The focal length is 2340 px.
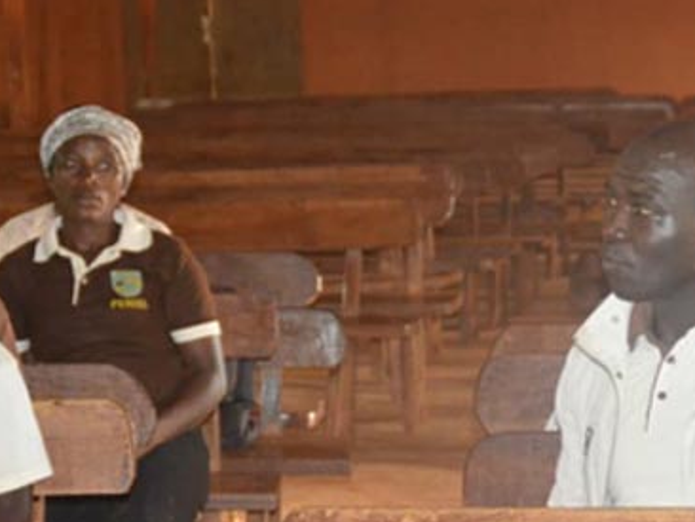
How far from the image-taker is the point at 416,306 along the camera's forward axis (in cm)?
894

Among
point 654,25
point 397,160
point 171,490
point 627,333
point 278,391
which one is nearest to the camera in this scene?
point 627,333

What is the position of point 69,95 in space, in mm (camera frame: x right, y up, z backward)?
(-2364, 1404, -20053)

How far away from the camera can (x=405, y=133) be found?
1280cm

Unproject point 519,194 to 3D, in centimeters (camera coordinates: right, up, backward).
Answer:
(91, 35, -1242)

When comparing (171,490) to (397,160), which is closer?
(171,490)

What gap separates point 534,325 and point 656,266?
1.63 meters

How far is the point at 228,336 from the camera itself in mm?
5887

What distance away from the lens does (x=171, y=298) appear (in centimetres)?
540

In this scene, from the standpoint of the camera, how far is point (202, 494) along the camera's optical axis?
17.6ft

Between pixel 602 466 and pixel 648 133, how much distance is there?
47 centimetres

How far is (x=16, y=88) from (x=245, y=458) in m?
7.77

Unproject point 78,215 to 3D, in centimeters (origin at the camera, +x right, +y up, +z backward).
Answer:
(-62, 11, -546)

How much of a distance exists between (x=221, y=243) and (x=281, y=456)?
2306 millimetres

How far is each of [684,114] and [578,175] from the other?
1.26 m

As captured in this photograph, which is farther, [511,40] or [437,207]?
[511,40]

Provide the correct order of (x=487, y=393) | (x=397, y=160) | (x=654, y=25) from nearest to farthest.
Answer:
(x=487, y=393) < (x=397, y=160) < (x=654, y=25)

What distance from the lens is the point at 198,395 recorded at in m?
5.28

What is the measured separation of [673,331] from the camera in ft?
10.6

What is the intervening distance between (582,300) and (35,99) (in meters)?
12.9

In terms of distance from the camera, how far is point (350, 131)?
42.1 feet

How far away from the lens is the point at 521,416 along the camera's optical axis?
445 cm

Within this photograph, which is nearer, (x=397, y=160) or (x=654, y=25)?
(x=397, y=160)
